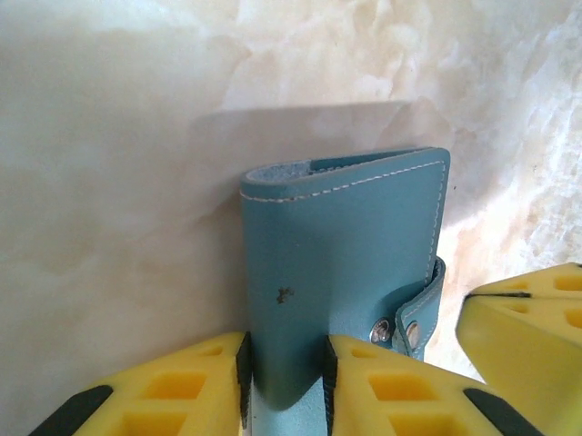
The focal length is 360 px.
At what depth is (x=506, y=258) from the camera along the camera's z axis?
0.709ft

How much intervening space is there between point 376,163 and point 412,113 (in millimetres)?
45

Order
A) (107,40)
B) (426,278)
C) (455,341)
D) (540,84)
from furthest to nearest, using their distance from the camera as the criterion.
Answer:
(455,341)
(540,84)
(426,278)
(107,40)

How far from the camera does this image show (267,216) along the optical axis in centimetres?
7.0

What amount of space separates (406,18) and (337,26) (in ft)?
0.094

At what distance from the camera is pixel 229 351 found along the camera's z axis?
0.260ft

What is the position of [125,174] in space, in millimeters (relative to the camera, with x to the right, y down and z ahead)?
(-31, -9, 68)

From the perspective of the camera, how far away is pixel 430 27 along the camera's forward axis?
0.368ft

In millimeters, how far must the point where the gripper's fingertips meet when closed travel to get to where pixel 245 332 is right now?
13

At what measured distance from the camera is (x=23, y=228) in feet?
0.198

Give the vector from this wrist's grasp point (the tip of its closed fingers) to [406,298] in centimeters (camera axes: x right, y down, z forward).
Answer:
(3.7, -1.0, 1.7)

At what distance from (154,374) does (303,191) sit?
46 millimetres

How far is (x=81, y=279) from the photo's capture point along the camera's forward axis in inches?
2.69

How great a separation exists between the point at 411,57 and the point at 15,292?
0.118m

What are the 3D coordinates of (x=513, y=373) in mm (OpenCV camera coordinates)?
(58, 39, 89)

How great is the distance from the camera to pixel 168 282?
80 millimetres

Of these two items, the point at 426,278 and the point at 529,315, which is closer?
the point at 529,315

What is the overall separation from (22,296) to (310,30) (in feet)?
0.270

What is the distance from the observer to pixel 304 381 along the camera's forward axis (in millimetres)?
88

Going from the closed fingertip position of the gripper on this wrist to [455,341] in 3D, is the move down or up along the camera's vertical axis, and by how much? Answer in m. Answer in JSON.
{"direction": "down", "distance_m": 0.034}

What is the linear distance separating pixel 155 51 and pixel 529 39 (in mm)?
168

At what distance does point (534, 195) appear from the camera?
0.216 metres

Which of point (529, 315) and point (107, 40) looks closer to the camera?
point (107, 40)

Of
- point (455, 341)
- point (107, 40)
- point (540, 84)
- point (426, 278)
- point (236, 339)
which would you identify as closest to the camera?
point (107, 40)

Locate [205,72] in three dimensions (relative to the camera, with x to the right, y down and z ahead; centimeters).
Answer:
(-1.6, -3.0, 7.2)

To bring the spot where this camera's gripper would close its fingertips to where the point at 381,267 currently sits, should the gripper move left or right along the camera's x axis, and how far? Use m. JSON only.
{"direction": "right", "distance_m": 0.025}
